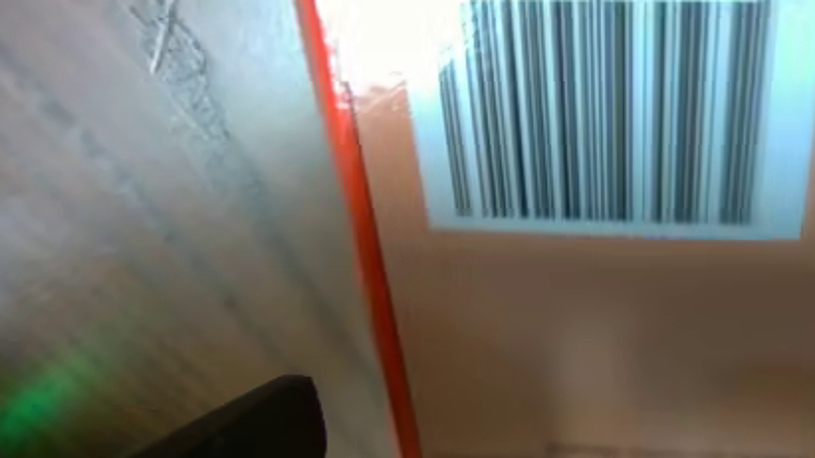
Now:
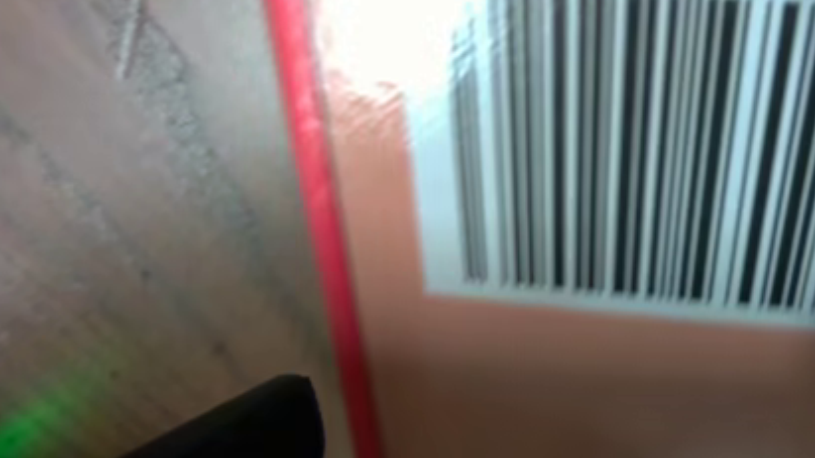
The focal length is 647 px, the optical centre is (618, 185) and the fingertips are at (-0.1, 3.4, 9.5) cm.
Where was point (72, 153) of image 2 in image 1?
[110, 133]
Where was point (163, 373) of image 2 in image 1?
[181, 326]
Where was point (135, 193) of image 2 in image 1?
[162, 167]
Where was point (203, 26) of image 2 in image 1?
[222, 27]
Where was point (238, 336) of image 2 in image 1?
[247, 290]
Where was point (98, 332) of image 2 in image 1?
[125, 289]
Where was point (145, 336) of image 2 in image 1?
[166, 292]
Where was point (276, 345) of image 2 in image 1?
[279, 297]
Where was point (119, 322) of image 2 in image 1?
[144, 280]
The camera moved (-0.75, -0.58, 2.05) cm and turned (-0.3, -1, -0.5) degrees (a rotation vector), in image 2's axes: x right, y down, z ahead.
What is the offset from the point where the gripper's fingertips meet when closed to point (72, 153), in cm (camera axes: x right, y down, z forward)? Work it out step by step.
Match in image 1: (110, 133)
Lens distortion: small
Corrected for the turn = (110, 133) rotated by (0.3, 1, 0.5) degrees = (128, 126)
Disparity in x = 128 − 72 = 56 px
Pixels from centre = 128 − 618 = -490 px
Depth = (focal length × move right − pixels from centre × move ahead) / disparity = (647 × (-0.75) − (-490) × 2.05) / 56 = (-485.25 − (-1004.5)) / 56 = 519.25 / 56 = 9.3 cm
Right of the camera = (x − centre x) × depth / focal length = (72 − 618) × 9.3 / 647 = -7.8 cm
Down from the camera = (y − centre y) × depth / focal length = (153 − 185) × 9.3 / 647 = -0.5 cm
From the fingertips = (right, down, depth) − fingertips = (-7.8, -0.5, 9.3) − (-0.1, 3.4, 9.5) = (-7.7, -3.9, -0.2) cm
Between the fingers? no
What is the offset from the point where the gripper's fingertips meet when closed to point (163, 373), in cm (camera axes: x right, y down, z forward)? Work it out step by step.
Match in image 1: (181, 326)
Lens distortion: small
Corrected for the turn = (181, 326) rotated by (0.3, 1, 0.5) degrees = (197, 317)
Disparity in y = 317 − 373 = -56 px
Pixels from centre = 317 − 185 = 132 px
Depth = (focal length × move down − pixels from centre × move ahead) / disparity = (647 × (-0.58) − 132 × 2.05) / (-56) = (-375.26 − 270.6) / (-56) = -645.86 / (-56) = 11.5 cm
Right of the camera = (x − centre x) × depth / focal length = (163 − 618) × 11.5 / 647 = -8.1 cm
Down from the camera = (y − centre y) × depth / focal length = (373 − 185) × 11.5 / 647 = 3.3 cm
From the fingertips = (right, down, depth) − fingertips = (-8.1, 3.3, 11.5) − (-0.1, 3.4, 9.5) = (-8.0, -0.1, 2.0) cm
Between the fingers? no
